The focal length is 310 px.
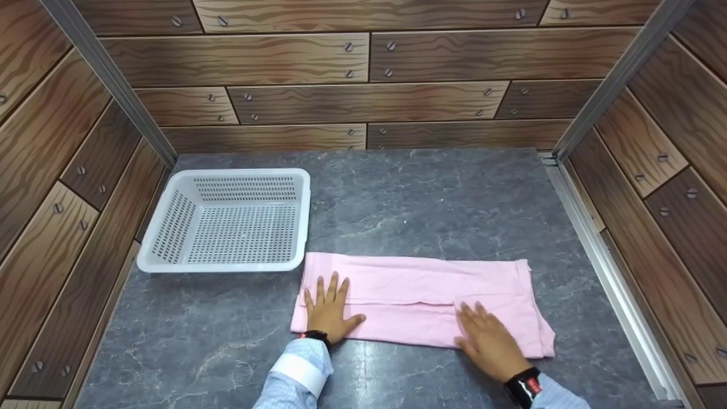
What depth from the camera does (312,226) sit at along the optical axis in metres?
0.802

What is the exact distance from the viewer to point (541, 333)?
0.627 metres

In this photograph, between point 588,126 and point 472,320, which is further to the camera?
point 588,126

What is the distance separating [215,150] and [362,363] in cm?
72.5

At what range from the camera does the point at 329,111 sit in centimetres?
82.6

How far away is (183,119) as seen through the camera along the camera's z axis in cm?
84.4

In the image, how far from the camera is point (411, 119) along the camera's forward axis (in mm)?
853

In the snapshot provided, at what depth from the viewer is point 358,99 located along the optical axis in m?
0.794

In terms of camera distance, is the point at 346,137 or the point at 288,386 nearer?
the point at 288,386

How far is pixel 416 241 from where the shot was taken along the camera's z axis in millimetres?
766

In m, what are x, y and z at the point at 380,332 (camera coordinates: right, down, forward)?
(0.059, 0.281, 0.644)

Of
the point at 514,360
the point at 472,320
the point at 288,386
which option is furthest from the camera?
the point at 472,320

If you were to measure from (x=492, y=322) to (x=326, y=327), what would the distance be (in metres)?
0.327

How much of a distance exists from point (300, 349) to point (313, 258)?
238 millimetres

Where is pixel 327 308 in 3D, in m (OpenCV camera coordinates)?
(-0.052, 0.231, 0.645)

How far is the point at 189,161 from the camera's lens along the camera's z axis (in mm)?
930

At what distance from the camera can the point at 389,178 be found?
876 millimetres

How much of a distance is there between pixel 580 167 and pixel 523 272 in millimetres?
432

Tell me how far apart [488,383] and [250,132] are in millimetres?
829

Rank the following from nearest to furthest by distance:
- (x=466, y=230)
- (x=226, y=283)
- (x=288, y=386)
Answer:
(x=288, y=386) → (x=226, y=283) → (x=466, y=230)

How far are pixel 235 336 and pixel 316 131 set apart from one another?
1.819ft

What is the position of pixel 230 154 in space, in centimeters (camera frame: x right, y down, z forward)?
(-37.0, -13.3, 94.5)

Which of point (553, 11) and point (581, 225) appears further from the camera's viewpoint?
point (581, 225)
